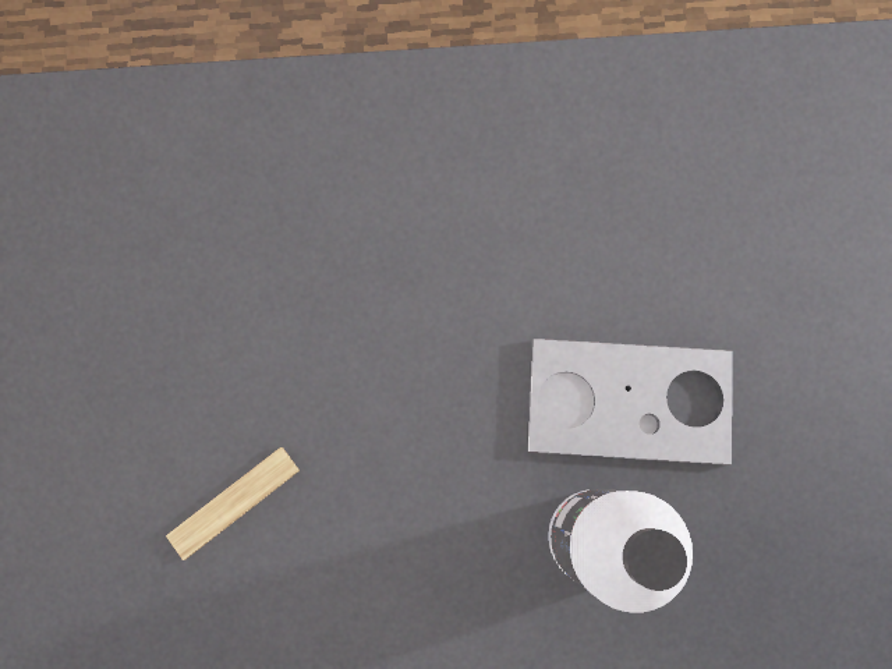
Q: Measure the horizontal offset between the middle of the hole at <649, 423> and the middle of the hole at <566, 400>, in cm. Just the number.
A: 6.2
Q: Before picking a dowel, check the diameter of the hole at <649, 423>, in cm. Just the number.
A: 1.5
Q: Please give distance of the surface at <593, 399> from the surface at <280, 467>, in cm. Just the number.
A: 23.2
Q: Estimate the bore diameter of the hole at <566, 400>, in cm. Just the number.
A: 4.1
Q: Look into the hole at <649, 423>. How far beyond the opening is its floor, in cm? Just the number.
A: 0.9
